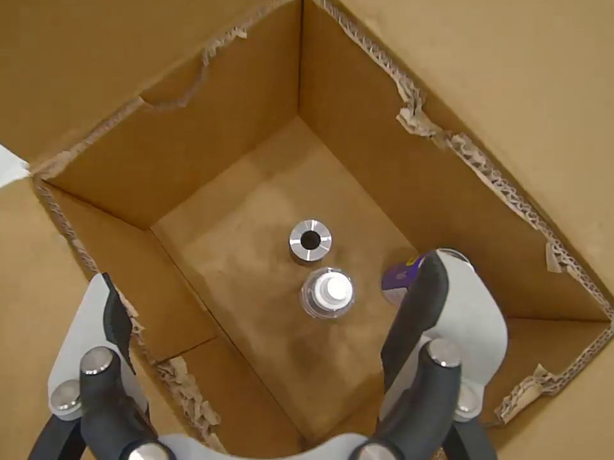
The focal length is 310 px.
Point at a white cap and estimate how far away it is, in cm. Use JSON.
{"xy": [333, 290], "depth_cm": 21.2}
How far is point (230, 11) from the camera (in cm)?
20.6
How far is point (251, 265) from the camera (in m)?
0.34
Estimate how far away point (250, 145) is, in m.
0.35
